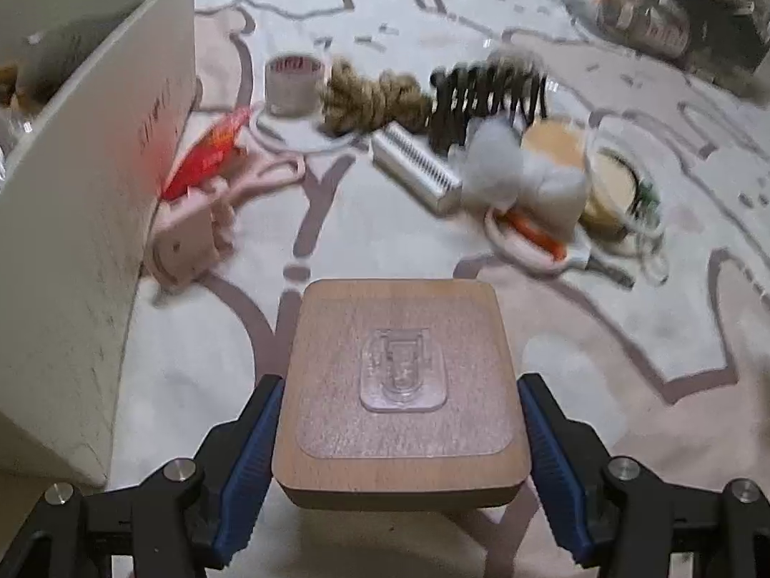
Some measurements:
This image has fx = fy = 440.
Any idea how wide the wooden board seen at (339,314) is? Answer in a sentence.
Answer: My estimate is 62 mm.
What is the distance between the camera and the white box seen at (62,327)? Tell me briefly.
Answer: 114 mm or so.
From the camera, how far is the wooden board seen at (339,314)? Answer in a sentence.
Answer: I'd estimate 134 mm.
